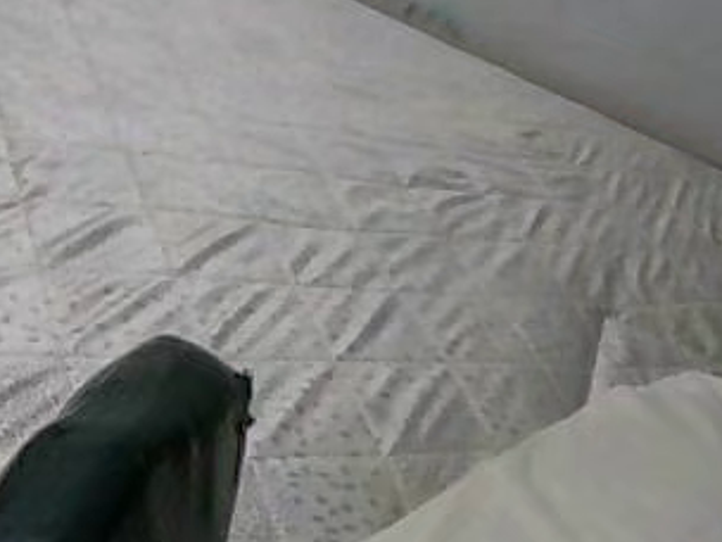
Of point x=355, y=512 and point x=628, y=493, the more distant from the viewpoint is point x=355, y=512.
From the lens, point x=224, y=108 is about 1046 millimetres away.
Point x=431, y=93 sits 1249 millimetres from the camera.
